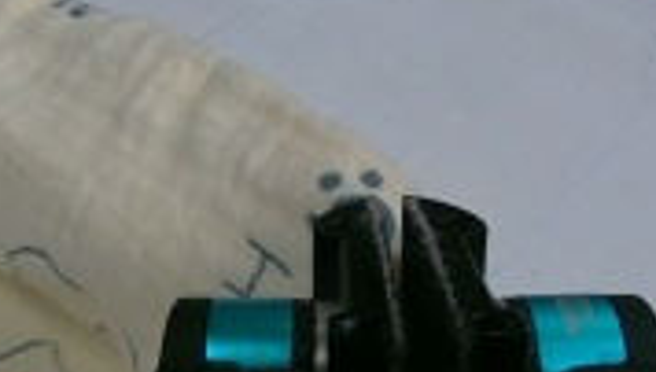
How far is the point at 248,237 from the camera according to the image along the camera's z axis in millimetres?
111

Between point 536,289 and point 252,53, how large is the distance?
0.423 feet

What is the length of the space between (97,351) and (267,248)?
11.2 centimetres

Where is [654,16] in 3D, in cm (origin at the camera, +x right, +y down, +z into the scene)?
(13.1, -6.8, 33.0)

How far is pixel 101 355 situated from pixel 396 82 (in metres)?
0.142

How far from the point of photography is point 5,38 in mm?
170

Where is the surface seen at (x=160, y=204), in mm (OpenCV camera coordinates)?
(-27, 3, 127)

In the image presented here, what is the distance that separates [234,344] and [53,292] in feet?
0.413

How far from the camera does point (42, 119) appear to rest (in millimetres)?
174

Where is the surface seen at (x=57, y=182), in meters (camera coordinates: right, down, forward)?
(-0.058, -0.001, 0.169)

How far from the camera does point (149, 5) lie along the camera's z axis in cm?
30.1

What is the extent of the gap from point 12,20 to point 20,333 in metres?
0.081

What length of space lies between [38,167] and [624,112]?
205 millimetres

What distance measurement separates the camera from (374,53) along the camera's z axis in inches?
11.62

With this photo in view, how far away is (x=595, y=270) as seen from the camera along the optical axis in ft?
0.785

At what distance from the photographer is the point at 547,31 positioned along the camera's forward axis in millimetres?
315

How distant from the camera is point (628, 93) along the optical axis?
11.64 inches

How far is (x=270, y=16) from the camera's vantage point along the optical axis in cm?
30.4
